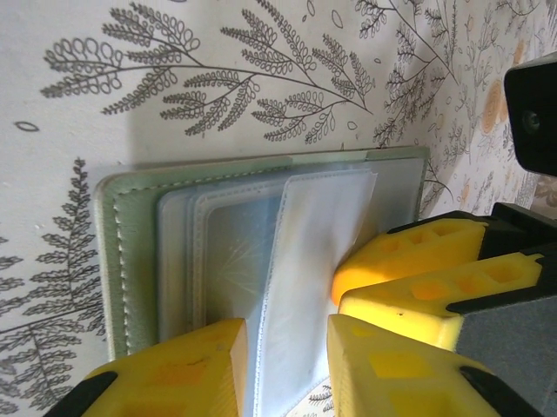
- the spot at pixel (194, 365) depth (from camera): 0.067 m
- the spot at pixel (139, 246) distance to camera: 0.079 m
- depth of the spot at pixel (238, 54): 0.086 m
